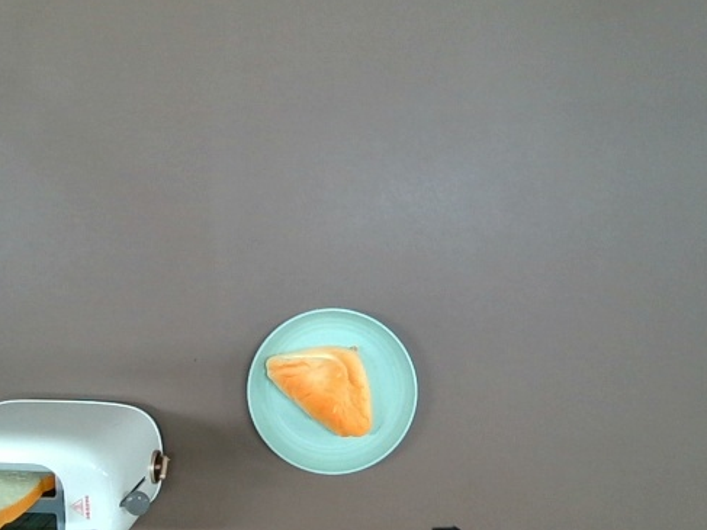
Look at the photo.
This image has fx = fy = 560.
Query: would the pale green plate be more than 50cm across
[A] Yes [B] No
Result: B
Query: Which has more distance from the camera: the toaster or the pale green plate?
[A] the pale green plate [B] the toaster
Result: A
